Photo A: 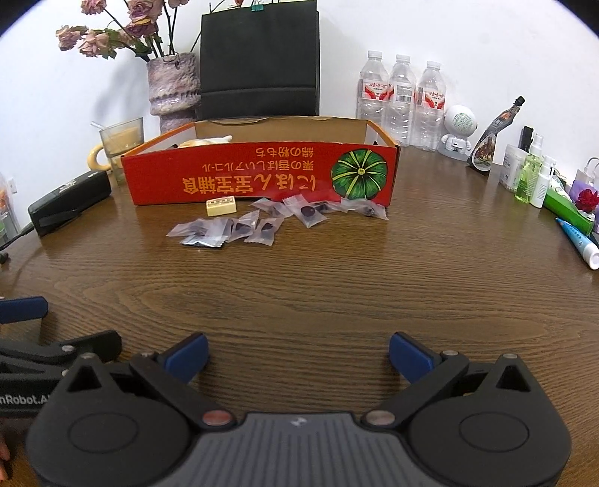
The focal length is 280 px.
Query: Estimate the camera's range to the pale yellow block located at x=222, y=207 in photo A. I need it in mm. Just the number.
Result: 278
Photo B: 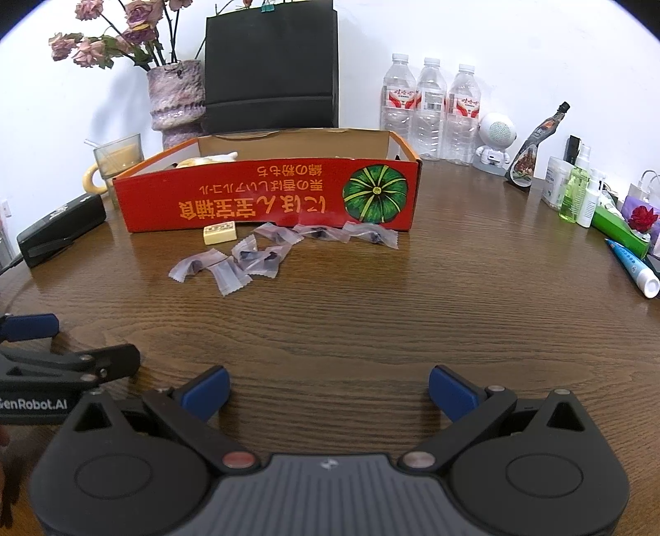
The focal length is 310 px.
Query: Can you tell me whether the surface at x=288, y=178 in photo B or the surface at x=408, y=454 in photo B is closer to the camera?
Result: surface at x=408, y=454 in photo B
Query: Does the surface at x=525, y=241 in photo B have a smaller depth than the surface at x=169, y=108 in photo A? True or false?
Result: true
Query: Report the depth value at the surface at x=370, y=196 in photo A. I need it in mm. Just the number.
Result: 285
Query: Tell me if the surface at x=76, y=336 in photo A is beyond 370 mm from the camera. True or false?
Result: false
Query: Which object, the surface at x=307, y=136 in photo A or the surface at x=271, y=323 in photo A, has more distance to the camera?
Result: surface at x=307, y=136 in photo A
